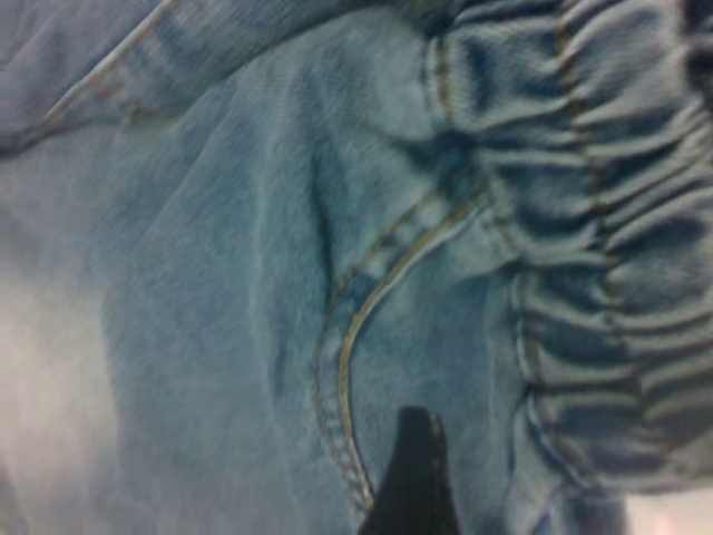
The depth of the spot at <413, 431> is 11.2 centimeters.
The picture puts the spot at <427, 488> at a depth of 9.5 centimeters.
